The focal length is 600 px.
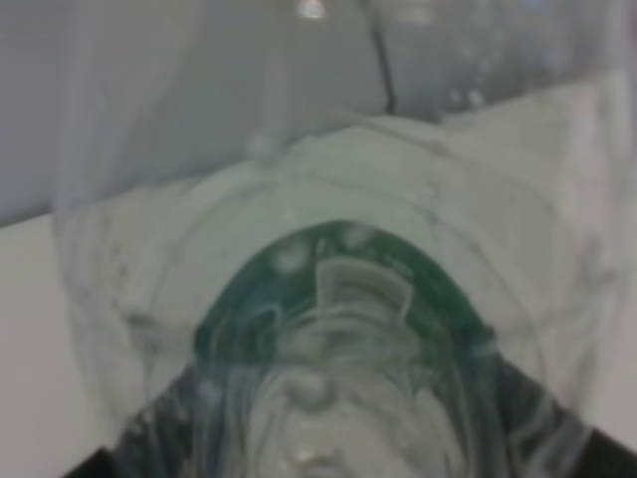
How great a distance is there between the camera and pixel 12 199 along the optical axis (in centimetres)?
40.0

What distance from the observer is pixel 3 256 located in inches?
13.38

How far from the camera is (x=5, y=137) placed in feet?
1.228

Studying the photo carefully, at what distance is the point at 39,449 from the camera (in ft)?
0.817

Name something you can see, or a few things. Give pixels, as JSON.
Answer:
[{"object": "bottle", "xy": [338, 299]}]

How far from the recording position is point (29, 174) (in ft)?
1.290

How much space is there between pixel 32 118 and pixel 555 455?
0.372 metres

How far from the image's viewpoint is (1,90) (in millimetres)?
356

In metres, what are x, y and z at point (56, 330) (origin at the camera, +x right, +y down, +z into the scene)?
(-0.129, 0.042, 0.294)

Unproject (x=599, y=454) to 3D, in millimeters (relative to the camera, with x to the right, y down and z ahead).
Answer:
(35, 27, 78)

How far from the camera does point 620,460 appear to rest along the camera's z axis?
7.7cm

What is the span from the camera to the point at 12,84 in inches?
14.00
